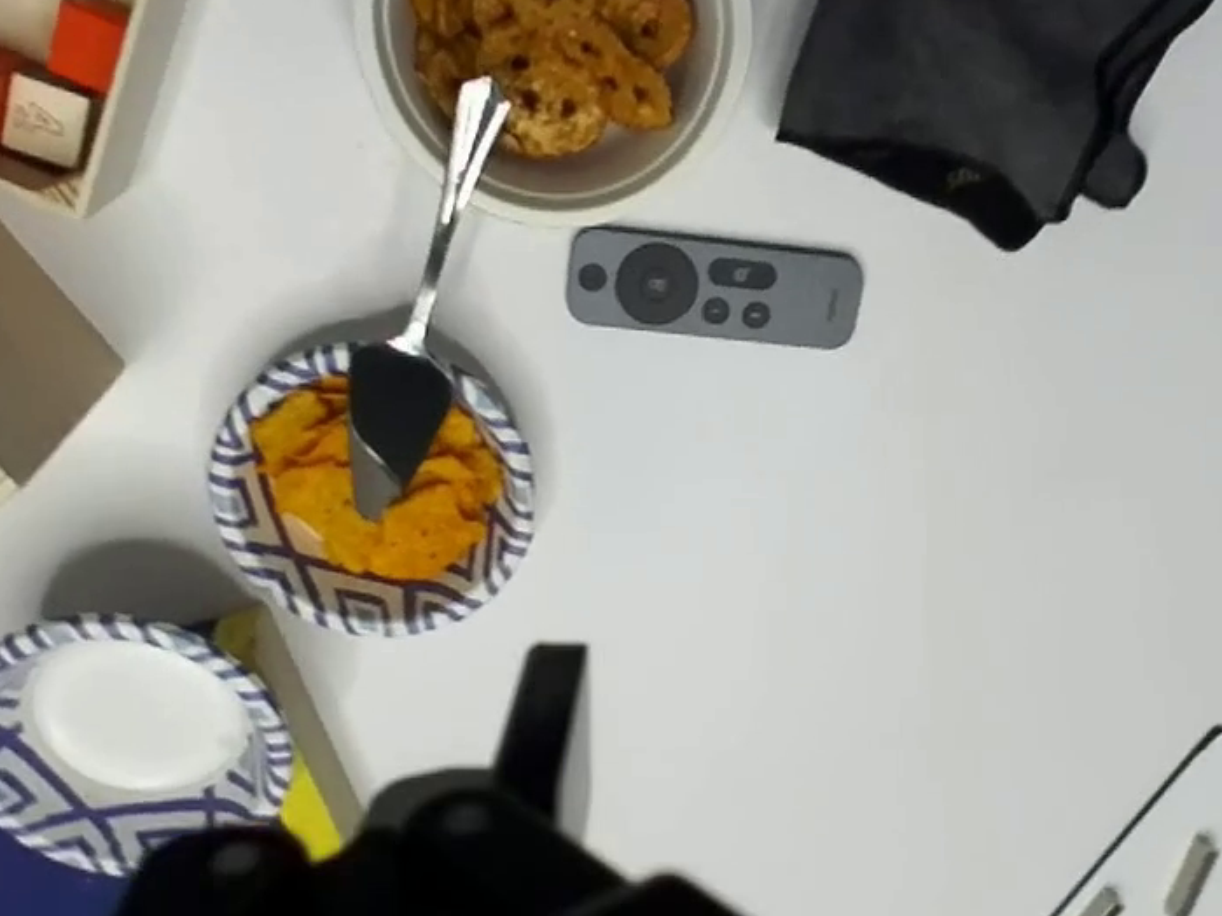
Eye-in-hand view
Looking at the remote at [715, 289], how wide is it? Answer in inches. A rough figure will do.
2 inches
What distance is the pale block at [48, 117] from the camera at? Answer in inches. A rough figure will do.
20 inches
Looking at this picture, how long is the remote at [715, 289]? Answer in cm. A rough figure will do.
14 centimeters
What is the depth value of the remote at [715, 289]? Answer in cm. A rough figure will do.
60 centimeters
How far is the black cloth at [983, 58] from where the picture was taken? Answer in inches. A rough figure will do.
22 inches
